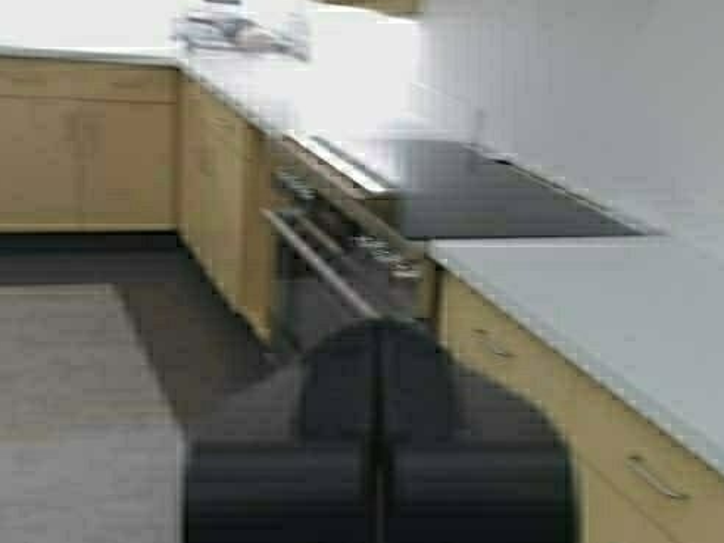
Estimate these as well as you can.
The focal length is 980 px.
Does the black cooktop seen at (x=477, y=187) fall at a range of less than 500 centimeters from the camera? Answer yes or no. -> yes
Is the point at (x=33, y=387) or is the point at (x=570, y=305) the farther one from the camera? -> the point at (x=33, y=387)
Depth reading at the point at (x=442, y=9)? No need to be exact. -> 274 centimeters
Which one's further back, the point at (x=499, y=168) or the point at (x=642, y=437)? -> the point at (x=499, y=168)
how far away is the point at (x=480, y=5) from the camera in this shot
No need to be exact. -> 255 centimeters
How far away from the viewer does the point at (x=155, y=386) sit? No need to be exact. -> 262 centimeters
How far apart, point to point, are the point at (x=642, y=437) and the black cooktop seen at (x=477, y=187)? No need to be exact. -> 100 centimeters
